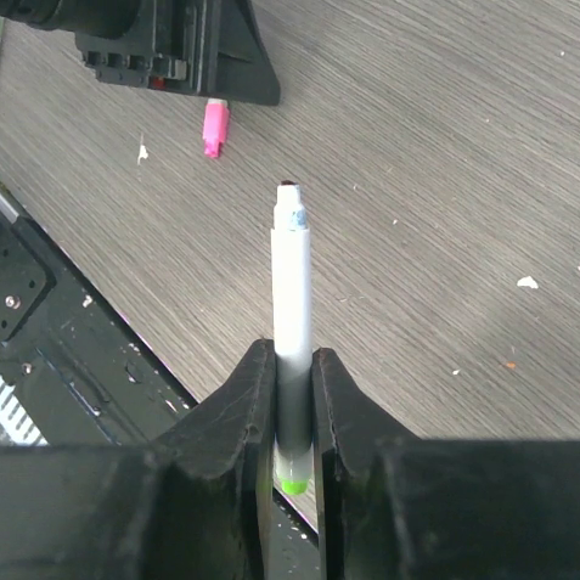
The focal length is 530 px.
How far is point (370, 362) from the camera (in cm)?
31.4
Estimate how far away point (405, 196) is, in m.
0.317
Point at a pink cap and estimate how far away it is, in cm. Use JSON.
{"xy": [215, 112], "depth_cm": 35.6}
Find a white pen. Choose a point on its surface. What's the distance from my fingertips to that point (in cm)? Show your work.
Where the fingertips would meet: pixel (294, 358), depth ≈ 14.9 cm
White pen: pixel (291, 234), depth ≈ 11.9 cm
Ahead = object depth − fingertip depth = 11.9 − 14.9 = -3.0 cm
Right of the fingertips ≈ 0.0 cm
Down from the fingertips ≈ -3.2 cm
Distance = √(ahead² + right² + down²) = √((-3.0)² + 0.0² + (-3.2)²) = 4.4 cm
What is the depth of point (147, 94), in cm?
39.2
